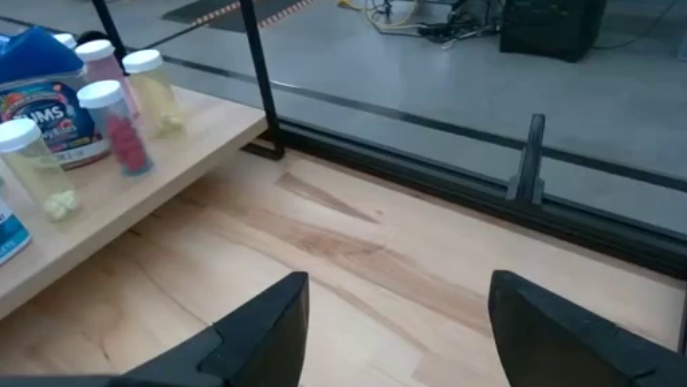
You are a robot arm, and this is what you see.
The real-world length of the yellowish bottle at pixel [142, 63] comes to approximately 6 cm.
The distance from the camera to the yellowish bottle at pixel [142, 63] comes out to 31 cm.
